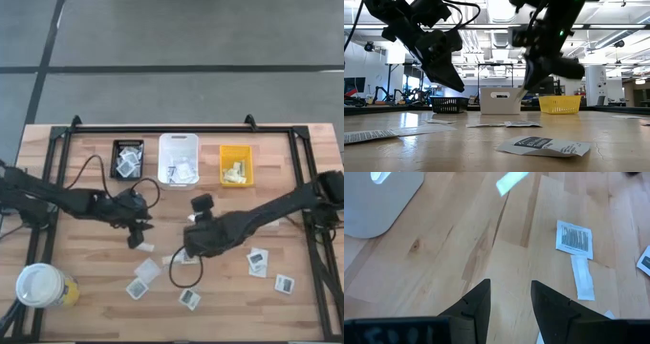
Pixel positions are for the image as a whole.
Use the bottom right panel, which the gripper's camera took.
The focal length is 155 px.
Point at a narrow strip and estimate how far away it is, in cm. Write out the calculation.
Position in the image: (581, 277)
Edge pixels: (578, 255), (587, 300)
Span in the image = √((587 − 578)² + (300 − 255)²) = 46 px
True span ≈ 6.0 cm
Distance from the camera = focal length × true span ÷ span in the image = 155 × 6.0 ÷ 46 = 20.2 cm
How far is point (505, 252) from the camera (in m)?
0.193
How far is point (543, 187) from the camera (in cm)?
25.5
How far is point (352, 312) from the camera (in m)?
0.138
